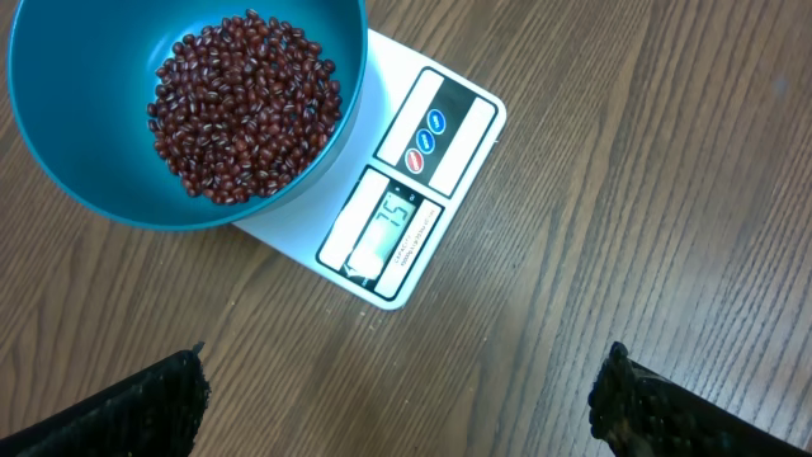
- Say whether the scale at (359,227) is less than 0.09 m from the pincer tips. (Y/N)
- N
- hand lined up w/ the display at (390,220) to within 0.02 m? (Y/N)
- N
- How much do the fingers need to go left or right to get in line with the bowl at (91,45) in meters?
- 0.169 m left
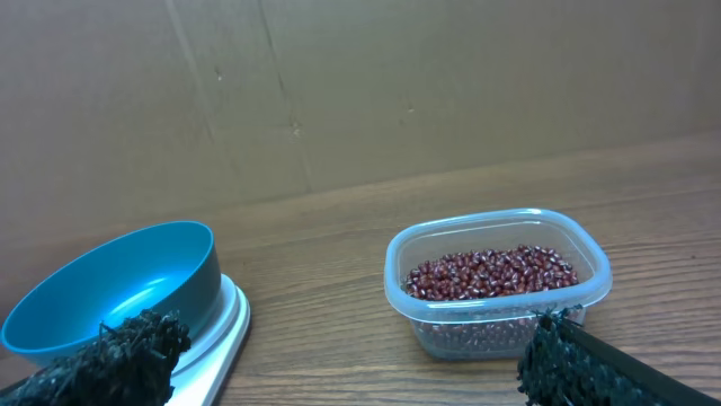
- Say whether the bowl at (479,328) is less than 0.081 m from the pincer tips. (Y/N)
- N
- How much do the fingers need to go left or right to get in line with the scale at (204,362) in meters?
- 0.132 m left
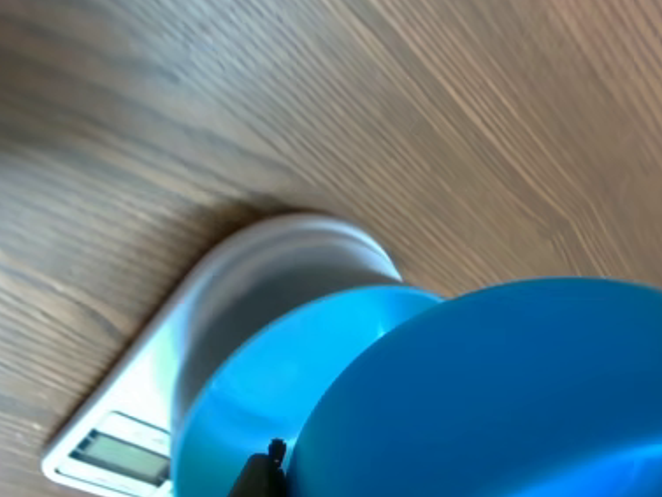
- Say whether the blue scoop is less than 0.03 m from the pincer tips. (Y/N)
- N
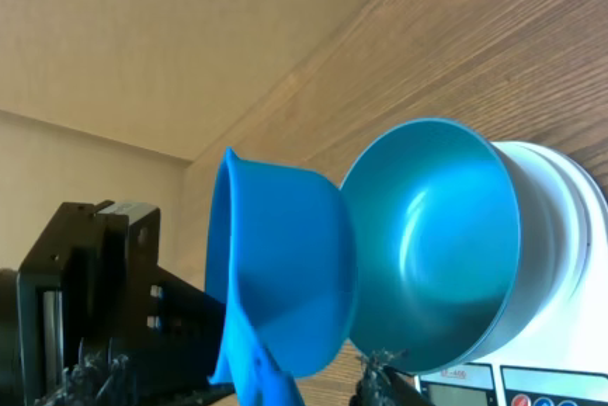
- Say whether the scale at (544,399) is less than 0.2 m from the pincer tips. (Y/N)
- N
